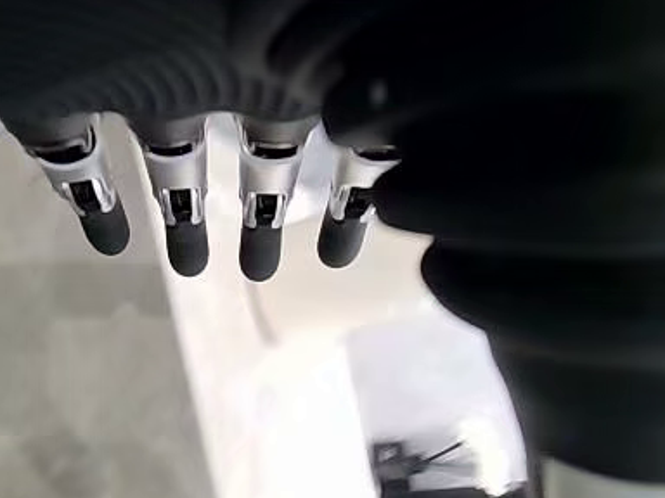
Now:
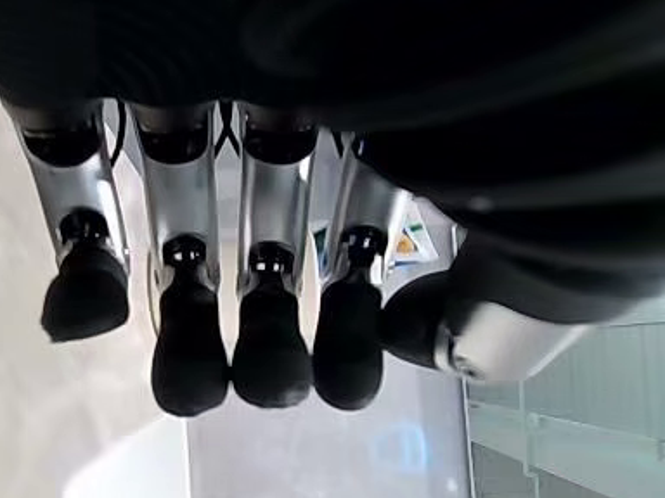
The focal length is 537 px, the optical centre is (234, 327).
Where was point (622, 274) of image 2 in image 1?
on the gripper
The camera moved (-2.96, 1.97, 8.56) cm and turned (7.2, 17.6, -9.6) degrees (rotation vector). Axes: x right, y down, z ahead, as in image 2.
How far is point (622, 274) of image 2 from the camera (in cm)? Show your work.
Match in image 1: it moves with the camera, so can't triangulate
Depth ≈ 7.5 cm
